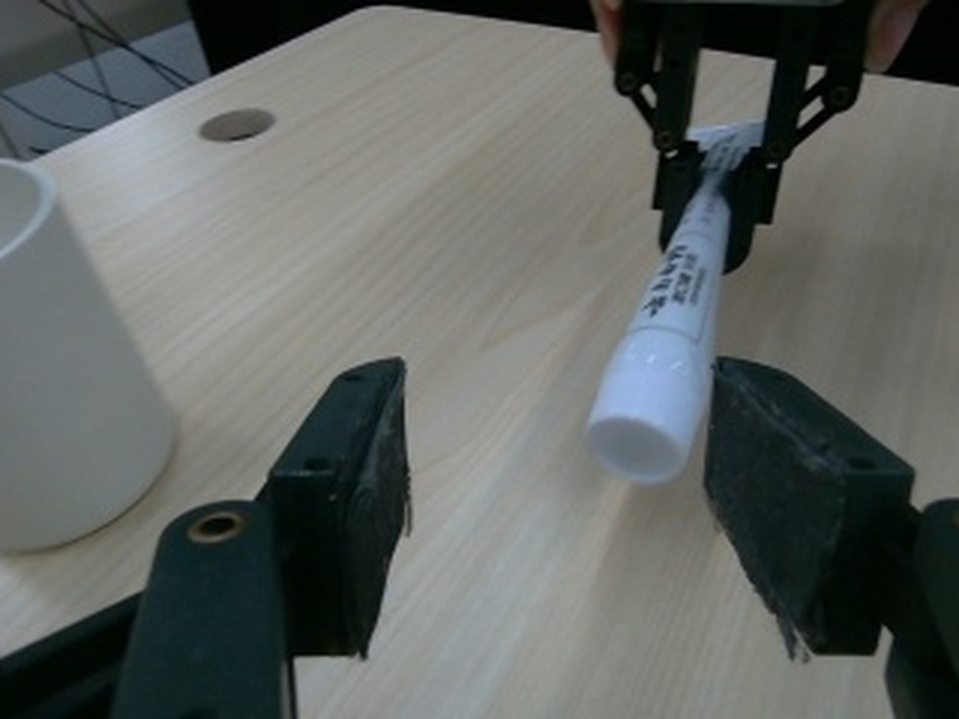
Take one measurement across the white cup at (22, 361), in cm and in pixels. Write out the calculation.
Physical span ≈ 11.4 cm
Opposite edges: (22, 166), (22, 549)
Apparent span = 549 − 166 = 383 px
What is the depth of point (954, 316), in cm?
26.5
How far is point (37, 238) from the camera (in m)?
0.16
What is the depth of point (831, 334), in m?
0.26
